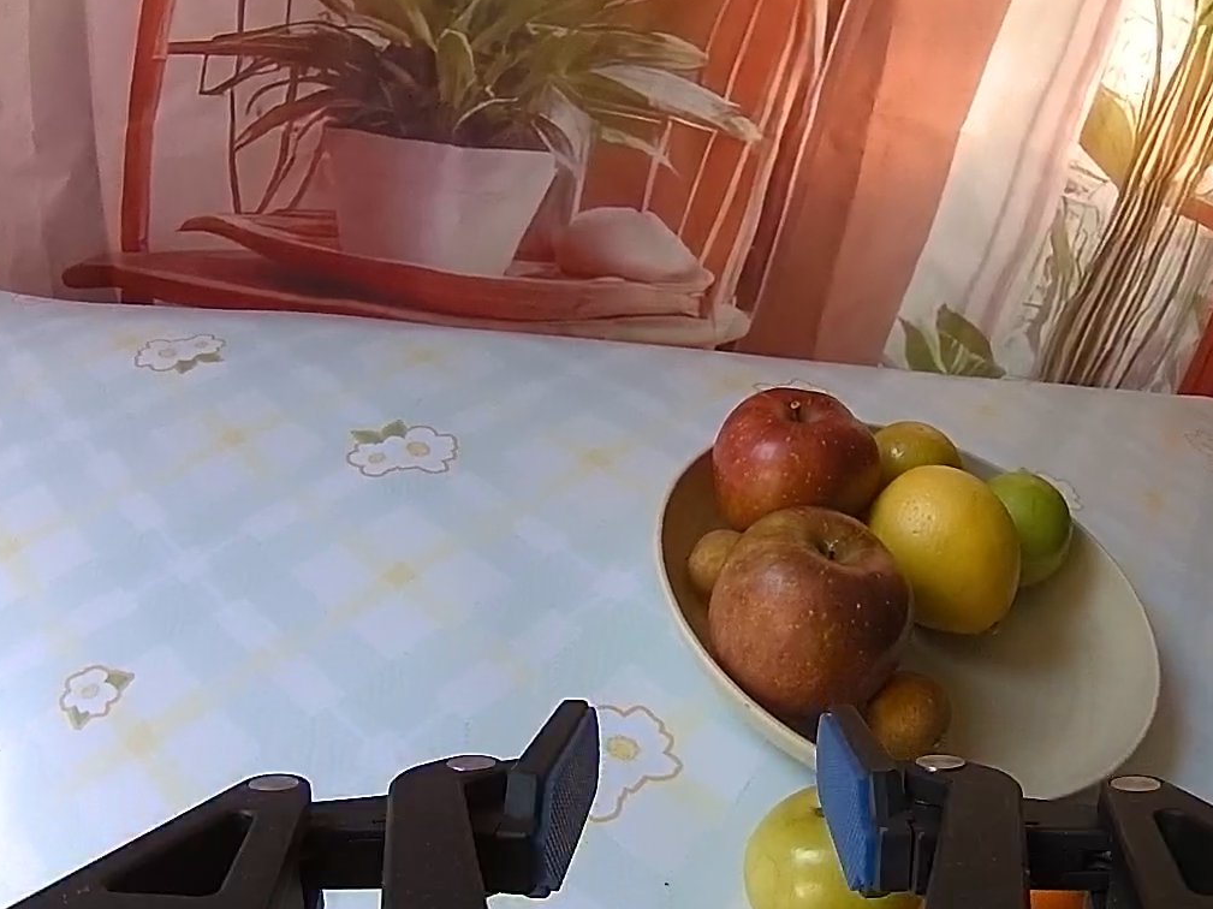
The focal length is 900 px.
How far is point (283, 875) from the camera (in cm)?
7.3
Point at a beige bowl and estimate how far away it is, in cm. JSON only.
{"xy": [1053, 697], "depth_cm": 31.5}
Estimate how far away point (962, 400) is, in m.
0.509
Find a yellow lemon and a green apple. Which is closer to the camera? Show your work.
Yellow lemon: pixel (946, 529), depth ≈ 30.2 cm
Green apple: pixel (806, 904), depth ≈ 20.2 cm
Depths: 20.2 < 30.2
Answer: green apple
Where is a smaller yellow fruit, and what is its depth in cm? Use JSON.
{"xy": [905, 443], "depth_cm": 35.8}
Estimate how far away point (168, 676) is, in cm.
24.0
